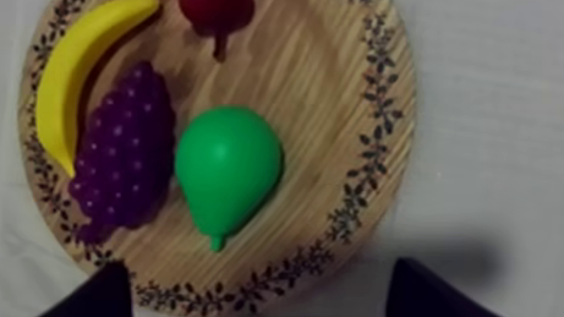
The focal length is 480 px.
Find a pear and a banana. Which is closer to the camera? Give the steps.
Pear: pixel (229, 149), depth ≈ 28.6 cm
Banana: pixel (107, 23), depth ≈ 33.6 cm
Comparison: 28.6 < 33.6
Answer: pear
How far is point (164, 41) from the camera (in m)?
0.357
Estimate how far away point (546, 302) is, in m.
0.283
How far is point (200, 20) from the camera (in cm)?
31.7
